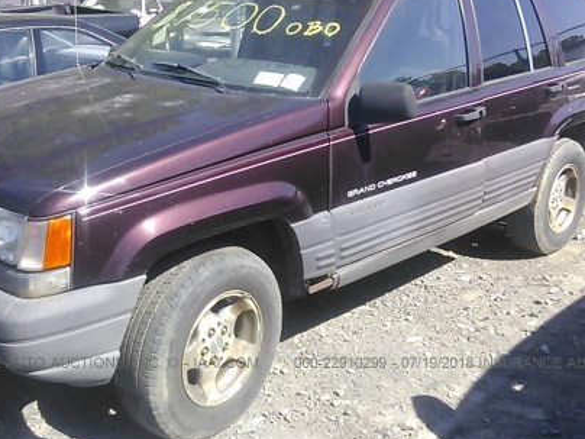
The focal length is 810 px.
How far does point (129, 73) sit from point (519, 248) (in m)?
2.99

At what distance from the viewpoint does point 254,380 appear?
3.66 m

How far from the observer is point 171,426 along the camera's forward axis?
10.9 ft

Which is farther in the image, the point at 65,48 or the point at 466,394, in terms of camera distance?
the point at 65,48

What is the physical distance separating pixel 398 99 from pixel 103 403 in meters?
1.97

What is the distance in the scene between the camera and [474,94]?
452cm

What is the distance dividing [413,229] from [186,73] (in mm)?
1431

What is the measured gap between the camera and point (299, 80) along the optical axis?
3847mm

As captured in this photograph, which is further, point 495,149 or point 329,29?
point 495,149

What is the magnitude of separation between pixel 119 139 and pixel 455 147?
76.8 inches

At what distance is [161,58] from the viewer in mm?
4297

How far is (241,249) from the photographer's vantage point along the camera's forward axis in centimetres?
352

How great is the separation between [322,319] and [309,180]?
1.29 metres

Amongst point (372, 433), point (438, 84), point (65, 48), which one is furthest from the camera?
point (65, 48)

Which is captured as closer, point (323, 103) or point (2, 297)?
point (2, 297)

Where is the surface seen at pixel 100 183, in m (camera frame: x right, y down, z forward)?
(-0.72, -0.14, 3.02)

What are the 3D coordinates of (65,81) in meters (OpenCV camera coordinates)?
(-1.21, -0.73, 4.28)

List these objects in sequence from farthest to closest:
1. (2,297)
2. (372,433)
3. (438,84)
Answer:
(438,84), (372,433), (2,297)

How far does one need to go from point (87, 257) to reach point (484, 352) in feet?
7.55

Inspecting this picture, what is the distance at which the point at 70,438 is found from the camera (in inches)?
139

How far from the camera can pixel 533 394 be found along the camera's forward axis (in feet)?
12.9

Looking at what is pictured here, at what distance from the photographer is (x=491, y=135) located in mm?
4686

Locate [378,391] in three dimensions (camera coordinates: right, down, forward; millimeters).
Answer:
(417, 833, 3962)
